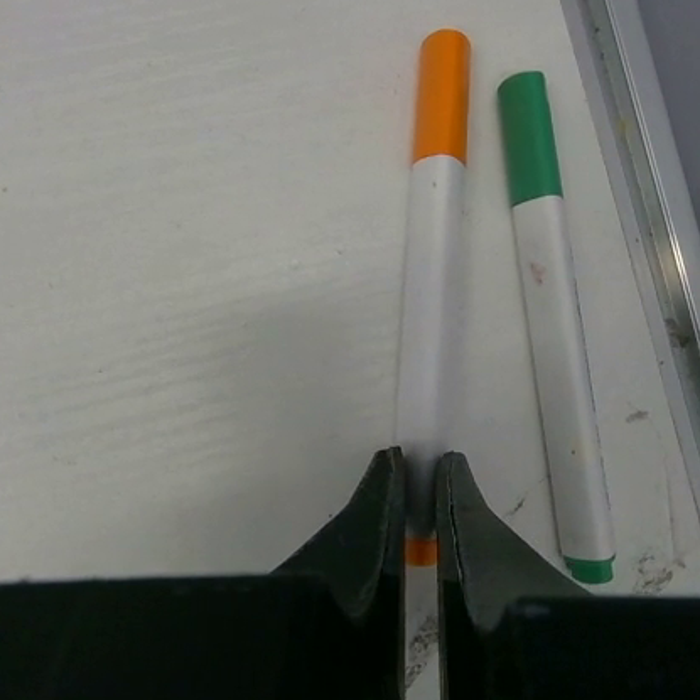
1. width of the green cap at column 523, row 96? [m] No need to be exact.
0.01 m
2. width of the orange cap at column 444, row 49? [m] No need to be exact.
0.01 m
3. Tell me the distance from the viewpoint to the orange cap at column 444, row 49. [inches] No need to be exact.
6 in
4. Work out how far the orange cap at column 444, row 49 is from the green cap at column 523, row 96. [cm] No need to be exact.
2 cm
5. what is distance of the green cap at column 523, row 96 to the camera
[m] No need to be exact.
0.16 m
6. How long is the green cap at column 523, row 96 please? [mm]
30 mm
